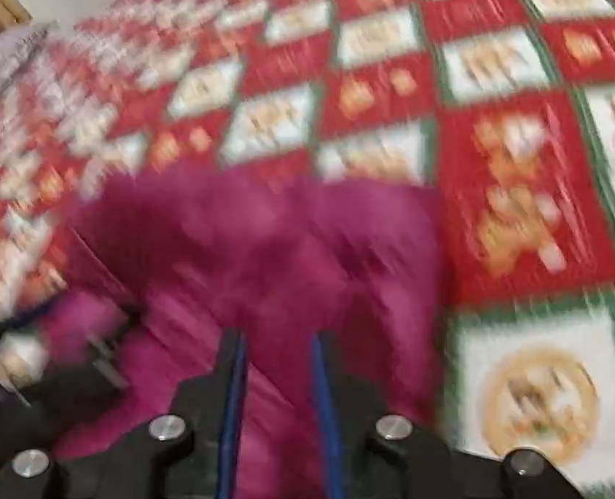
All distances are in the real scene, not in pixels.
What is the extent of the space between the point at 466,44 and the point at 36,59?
1.453 meters

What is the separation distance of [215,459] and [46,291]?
35.3 centimetres

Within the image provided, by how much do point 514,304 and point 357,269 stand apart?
77 mm

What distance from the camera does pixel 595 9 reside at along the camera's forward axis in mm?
287

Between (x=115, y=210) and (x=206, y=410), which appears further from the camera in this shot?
(x=115, y=210)

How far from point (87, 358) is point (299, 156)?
0.204m

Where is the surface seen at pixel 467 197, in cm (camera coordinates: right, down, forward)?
(9.1, -2.9, 24.1)

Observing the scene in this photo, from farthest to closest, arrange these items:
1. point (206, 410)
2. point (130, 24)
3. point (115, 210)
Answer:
1. point (130, 24)
2. point (115, 210)
3. point (206, 410)

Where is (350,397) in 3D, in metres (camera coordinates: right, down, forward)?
(0.010, 0.032, 0.092)

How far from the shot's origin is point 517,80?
0.906 feet

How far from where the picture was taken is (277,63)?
0.425 metres

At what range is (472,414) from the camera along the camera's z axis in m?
0.174

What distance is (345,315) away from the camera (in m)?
0.191

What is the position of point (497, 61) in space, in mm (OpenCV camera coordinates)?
(147, -140, 297)

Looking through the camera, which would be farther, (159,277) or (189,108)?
(189,108)

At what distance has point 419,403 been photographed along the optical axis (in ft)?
0.563

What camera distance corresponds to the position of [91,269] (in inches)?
9.80

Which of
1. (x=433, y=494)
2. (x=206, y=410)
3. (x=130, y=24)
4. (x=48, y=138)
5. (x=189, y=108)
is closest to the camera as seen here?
(x=433, y=494)

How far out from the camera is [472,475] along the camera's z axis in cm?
7.1

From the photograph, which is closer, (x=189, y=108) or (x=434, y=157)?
(x=434, y=157)

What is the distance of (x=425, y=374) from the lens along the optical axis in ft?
0.579

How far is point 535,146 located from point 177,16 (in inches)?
27.14

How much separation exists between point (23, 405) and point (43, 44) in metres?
1.734
